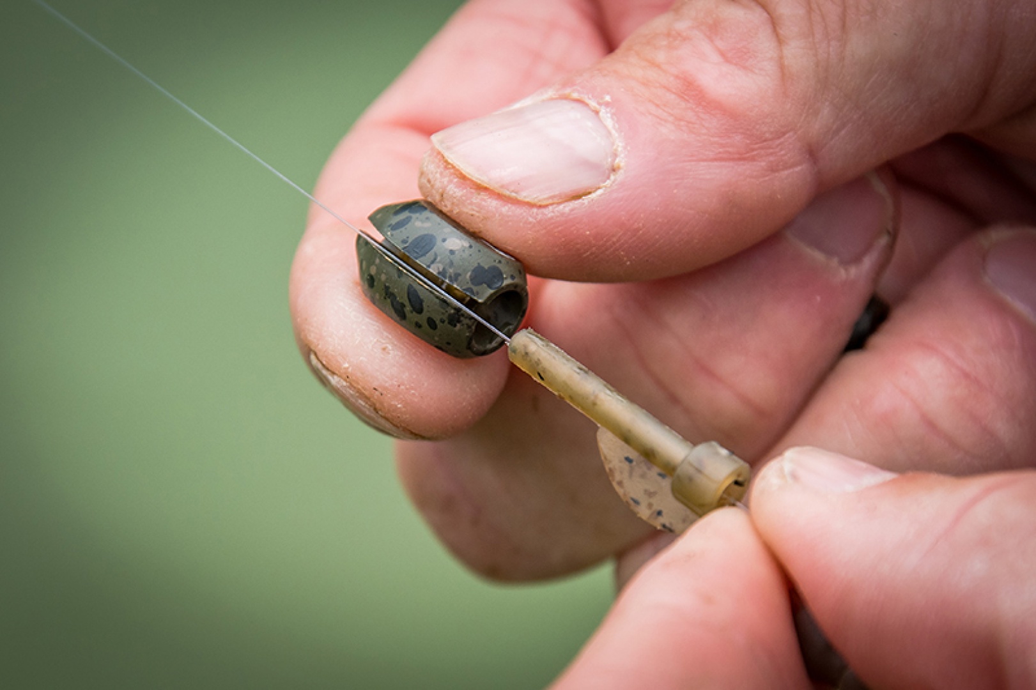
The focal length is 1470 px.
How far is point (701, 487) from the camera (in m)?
0.102
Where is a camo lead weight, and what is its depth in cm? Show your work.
Position in the image: (448, 273)
Endpoints: (371, 221), (514, 331)
Apparent span = sqrt((514 - 371)**2 + (331 - 221)**2) = 180 px
True span ~ 1.4 cm
Depth = focal length * true span / apparent span = 1470 * 1.4 / 180 = 11.4 cm
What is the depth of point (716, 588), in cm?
10.1
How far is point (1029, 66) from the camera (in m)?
0.117
